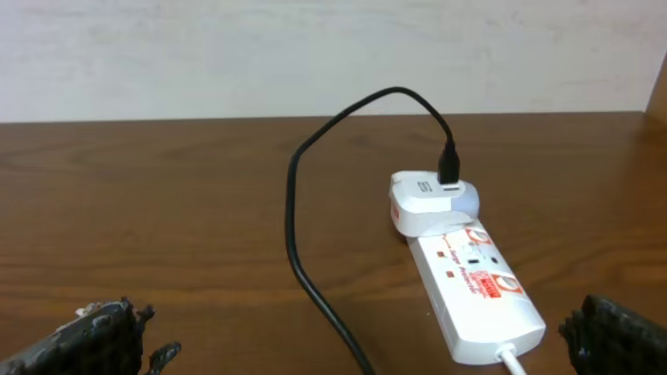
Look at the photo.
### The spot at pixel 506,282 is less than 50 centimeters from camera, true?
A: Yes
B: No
A

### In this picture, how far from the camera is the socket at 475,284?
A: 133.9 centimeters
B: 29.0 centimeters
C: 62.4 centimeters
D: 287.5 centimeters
B

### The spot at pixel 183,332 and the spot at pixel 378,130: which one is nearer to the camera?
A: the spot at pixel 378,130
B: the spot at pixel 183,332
B

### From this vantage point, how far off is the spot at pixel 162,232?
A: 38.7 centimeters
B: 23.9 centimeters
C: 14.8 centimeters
A

